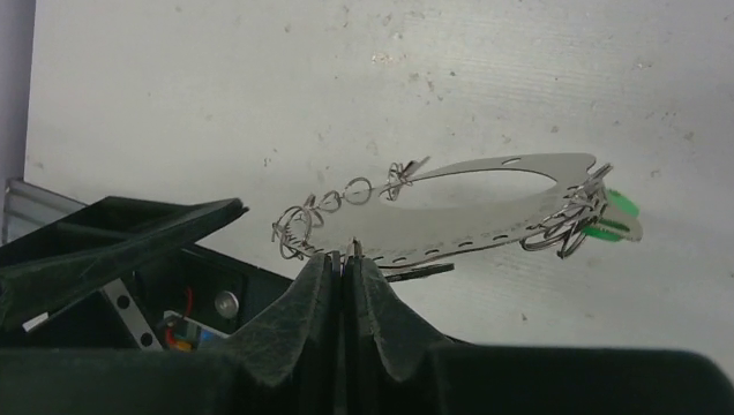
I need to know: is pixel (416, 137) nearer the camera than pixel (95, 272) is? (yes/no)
no
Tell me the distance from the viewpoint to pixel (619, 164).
38.3 cm
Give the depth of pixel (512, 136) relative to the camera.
40.9 cm
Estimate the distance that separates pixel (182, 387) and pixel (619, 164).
40.6 cm
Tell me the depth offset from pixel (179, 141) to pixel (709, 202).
-17.2 cm
